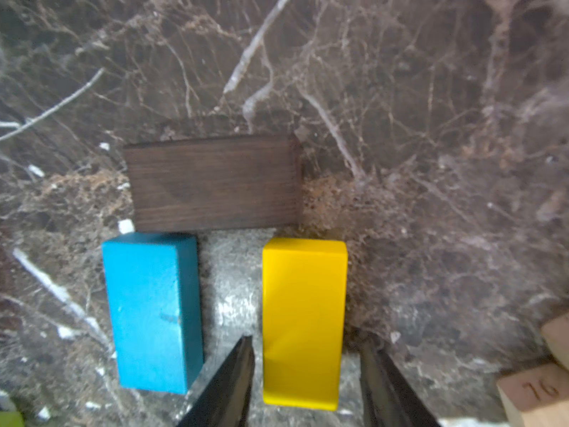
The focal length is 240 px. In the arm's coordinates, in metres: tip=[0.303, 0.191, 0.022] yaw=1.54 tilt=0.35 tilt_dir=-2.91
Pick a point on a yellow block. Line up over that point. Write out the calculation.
Yellow block: pixel (305, 296)
Where the gripper would land: (307, 351)
Offset right in the image ≈ 0.000 m
Offset up in the image ≈ 0.025 m
Image right, in the arm's axes = (cos(yaw), sin(yaw)) = (cos(1.54), sin(1.54)) = (0.031, 1.000)
Image up, in the arm's axes = (-sin(yaw), cos(yaw)) = (-1.000, 0.031)
Move = offset right × image right + offset up × image up = 0.000 × (0.031, 1.000) + 0.025 × (-1.000, 0.031) = (-0.025, 0.001) m
Goal = tip + move = (0.303, 0.191) + (-0.025, 0.001) = (0.278, 0.192) m
Distance to move = √((-0.025)² + 0.001²) = 0.025 m
Already lined up (within 0.02 m)? 0.025 ≥ 0.02, so no
